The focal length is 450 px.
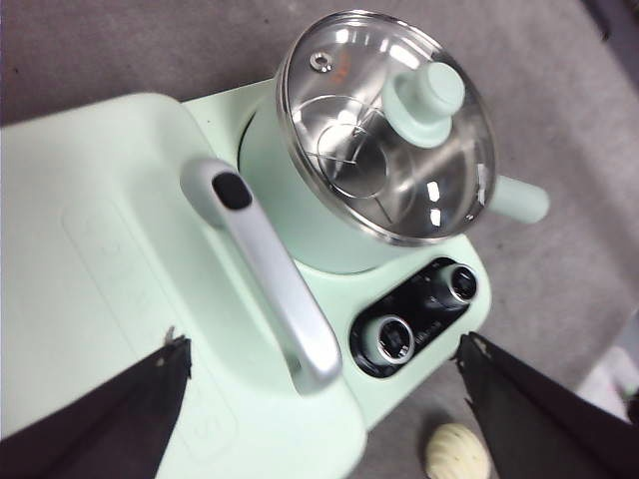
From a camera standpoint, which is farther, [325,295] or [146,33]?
[146,33]

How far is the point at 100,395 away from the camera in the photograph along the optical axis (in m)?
0.09

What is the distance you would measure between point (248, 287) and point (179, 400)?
0.15m

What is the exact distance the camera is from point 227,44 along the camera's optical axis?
0.42 m

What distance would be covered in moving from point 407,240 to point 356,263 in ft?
0.18

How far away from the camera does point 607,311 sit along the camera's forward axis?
547mm

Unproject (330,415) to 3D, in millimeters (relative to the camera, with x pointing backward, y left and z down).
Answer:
(-265, -2, 103)

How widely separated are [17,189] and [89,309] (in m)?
0.07

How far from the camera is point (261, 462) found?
0.24m

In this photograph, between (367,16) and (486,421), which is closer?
(486,421)

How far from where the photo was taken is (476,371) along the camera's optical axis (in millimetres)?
109

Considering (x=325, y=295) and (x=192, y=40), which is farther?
(x=192, y=40)

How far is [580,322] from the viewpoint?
51.9 cm

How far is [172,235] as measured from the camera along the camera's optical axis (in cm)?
25.7

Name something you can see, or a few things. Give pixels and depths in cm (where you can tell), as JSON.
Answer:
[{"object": "lidded small steamer", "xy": [384, 131]}, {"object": "griddle cover", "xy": [91, 289], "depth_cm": 23.3}]

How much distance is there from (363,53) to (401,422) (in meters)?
0.29

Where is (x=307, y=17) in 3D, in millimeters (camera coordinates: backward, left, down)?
(-473, 21, -231)

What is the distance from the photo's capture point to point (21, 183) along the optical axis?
23.3 centimetres
